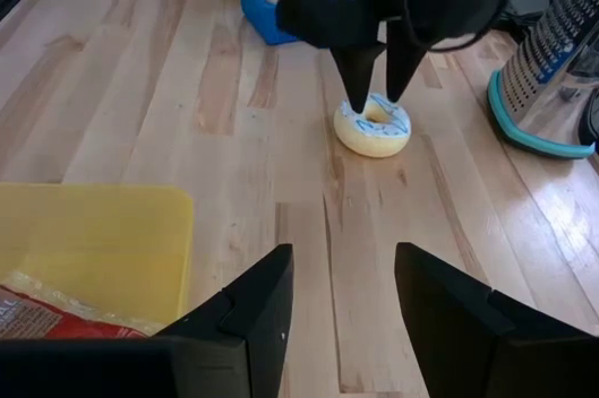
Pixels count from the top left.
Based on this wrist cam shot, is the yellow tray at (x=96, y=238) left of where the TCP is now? yes
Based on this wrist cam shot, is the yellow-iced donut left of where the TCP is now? no
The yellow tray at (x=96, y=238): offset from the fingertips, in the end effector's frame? left: 16.7 cm, down: 6.1 cm, forward: 13.8 cm
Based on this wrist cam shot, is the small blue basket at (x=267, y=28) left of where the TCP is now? yes
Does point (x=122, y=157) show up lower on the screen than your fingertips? no
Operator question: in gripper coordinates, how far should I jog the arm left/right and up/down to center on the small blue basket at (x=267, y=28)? left: 7.4 cm, up: 9.7 cm
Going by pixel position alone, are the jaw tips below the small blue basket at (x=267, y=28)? yes
